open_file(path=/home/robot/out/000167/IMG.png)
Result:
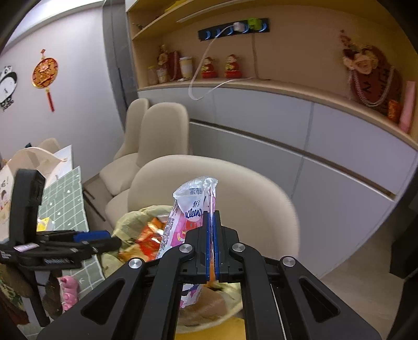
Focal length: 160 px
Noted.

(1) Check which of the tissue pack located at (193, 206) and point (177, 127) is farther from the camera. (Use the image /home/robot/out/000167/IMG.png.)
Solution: Point (177, 127)
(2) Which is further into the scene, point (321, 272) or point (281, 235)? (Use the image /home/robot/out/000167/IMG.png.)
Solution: Point (321, 272)
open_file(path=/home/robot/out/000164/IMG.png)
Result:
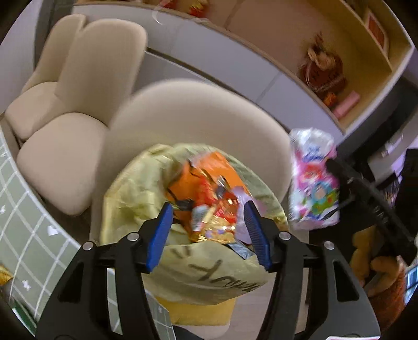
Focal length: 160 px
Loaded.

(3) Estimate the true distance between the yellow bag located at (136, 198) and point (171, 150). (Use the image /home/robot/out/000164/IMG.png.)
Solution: ~82 mm
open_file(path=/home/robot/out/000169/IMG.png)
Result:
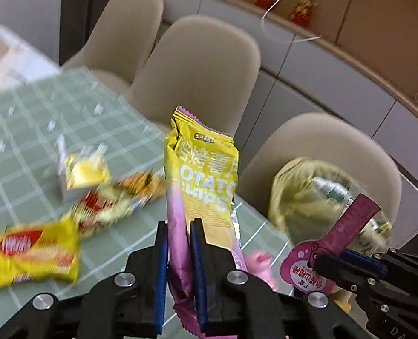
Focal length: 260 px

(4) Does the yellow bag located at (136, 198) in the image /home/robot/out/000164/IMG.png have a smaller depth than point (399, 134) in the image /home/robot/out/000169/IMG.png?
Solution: Yes
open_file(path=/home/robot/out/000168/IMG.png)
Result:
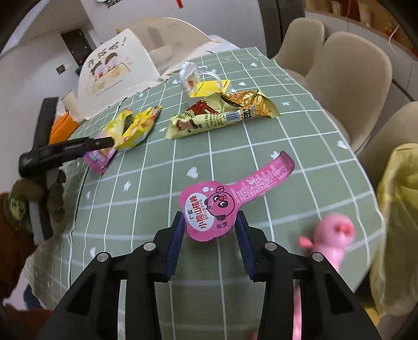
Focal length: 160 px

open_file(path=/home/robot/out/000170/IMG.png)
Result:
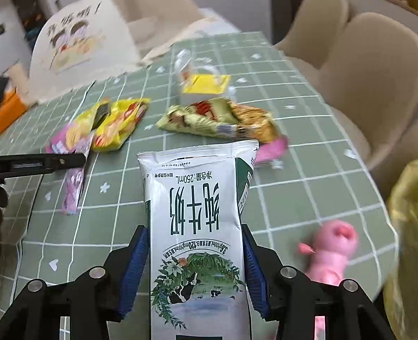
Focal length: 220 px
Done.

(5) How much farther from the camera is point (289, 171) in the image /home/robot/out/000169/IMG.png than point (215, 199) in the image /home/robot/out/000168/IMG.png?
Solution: 325 mm
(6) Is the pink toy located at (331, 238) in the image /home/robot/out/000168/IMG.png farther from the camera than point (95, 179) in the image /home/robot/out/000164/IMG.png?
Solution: No
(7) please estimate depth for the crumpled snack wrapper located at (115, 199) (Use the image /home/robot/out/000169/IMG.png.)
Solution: ~308 mm
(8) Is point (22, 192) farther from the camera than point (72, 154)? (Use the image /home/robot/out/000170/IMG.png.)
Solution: Yes
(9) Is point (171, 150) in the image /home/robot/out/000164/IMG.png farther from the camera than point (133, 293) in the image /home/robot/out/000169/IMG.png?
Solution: Yes
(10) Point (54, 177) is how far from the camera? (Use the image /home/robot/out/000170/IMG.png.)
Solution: ~260 mm
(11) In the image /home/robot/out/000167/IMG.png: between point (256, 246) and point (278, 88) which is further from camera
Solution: Point (278, 88)
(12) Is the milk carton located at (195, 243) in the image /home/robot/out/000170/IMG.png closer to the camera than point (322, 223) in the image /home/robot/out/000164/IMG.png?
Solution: Yes
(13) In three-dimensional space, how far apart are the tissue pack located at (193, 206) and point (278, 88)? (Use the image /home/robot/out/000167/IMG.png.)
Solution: ~495 mm
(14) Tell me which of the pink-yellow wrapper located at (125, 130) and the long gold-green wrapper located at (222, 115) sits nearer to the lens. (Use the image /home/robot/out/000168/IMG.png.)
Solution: The long gold-green wrapper
